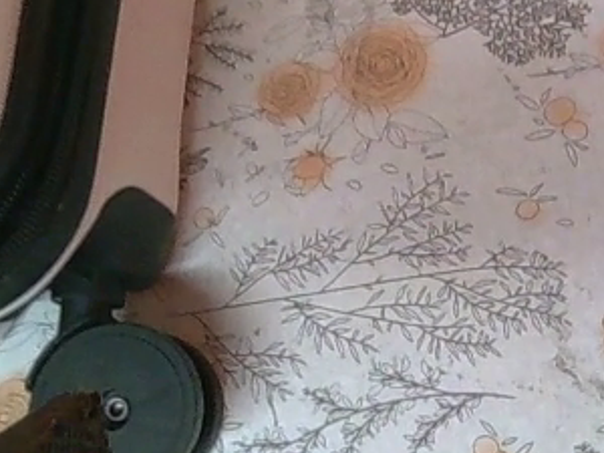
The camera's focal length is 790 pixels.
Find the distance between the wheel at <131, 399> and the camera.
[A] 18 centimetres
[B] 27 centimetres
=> B
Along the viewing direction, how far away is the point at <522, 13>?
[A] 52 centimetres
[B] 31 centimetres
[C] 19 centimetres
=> B
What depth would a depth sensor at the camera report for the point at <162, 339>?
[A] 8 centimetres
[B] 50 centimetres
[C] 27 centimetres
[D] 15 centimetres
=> C
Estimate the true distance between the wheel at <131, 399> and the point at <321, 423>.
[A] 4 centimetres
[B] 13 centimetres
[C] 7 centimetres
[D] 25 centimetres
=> C
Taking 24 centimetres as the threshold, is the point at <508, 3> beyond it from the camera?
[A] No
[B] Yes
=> B
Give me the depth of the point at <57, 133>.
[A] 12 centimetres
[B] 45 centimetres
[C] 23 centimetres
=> C
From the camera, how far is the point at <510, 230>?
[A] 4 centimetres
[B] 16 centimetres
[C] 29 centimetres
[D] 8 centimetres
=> C
